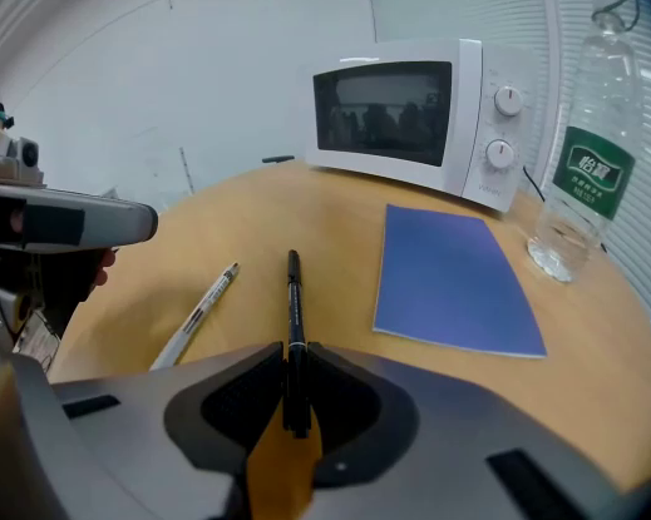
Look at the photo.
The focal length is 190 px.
Which has more distance from the camera: the white microwave at (405, 122) or the black pen at (295, 313)?
The white microwave

Which has more distance from the camera: the spot at pixel (182, 99) or the white pen at (197, 311)?
The spot at pixel (182, 99)

Which has more distance from the camera: the spot at pixel (262, 139) or the spot at pixel (389, 328)?
The spot at pixel (262, 139)

Which has more distance from the camera: the spot at pixel (348, 340) or the spot at pixel (328, 301)?
The spot at pixel (328, 301)

